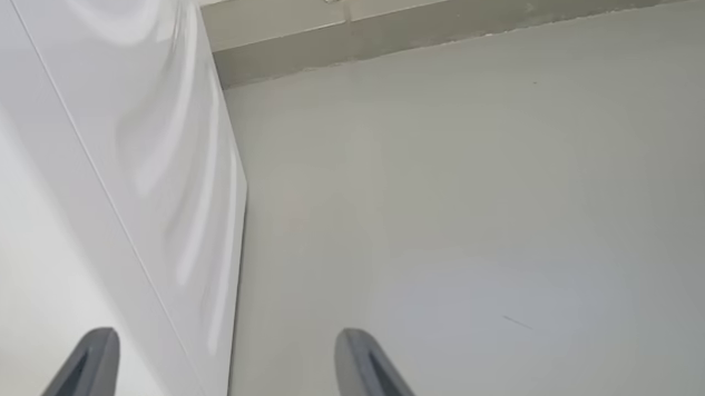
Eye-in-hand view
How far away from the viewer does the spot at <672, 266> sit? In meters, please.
Close to 0.585 m.
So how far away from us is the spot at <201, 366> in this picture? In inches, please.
Maybe 16.7 in.
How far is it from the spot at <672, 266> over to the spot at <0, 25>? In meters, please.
They're about 0.591 m apart.
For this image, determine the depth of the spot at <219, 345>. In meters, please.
0.489 m, roughly.
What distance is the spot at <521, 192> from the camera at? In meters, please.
The depth is 0.691 m.
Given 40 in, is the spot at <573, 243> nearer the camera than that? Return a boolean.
True
